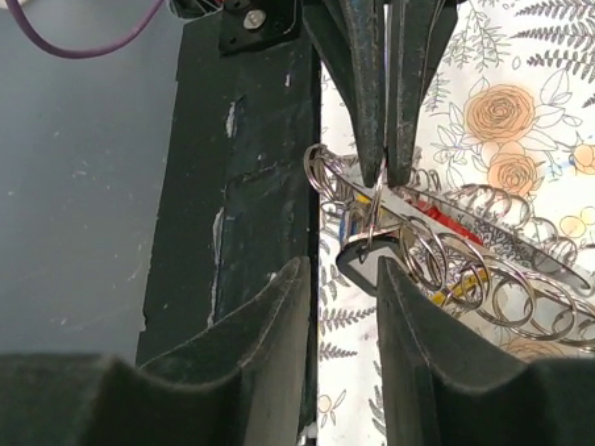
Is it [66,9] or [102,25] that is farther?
[66,9]

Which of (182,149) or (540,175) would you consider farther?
(182,149)

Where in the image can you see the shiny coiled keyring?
[570, 301]

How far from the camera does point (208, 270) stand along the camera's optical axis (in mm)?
339

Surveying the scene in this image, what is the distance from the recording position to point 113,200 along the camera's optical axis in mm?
409

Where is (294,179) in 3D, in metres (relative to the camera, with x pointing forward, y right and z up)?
(0.338, -0.002, 0.028)

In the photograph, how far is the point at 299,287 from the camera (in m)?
0.12

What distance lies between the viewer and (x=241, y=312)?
3.97 inches

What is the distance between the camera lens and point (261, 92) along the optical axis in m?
0.38

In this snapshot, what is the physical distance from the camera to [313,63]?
14.64 inches

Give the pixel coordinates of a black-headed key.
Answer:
(362, 257)

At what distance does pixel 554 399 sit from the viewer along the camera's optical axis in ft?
0.10

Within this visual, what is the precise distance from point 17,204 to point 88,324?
16.0 cm

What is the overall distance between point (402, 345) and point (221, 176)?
0.964ft

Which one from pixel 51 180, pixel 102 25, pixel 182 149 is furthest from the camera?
pixel 102 25

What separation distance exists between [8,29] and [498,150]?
0.57 metres

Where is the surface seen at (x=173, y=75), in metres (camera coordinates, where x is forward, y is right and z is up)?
(0.438, -0.103, 0.123)

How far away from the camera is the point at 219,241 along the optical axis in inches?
13.55

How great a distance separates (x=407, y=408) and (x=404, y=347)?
0.01 metres
